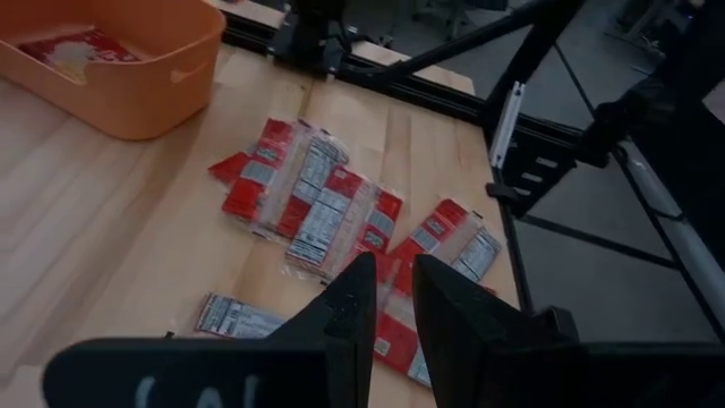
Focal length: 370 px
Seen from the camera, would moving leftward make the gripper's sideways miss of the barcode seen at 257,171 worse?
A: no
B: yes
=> A
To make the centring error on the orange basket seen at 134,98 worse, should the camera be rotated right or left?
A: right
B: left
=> A
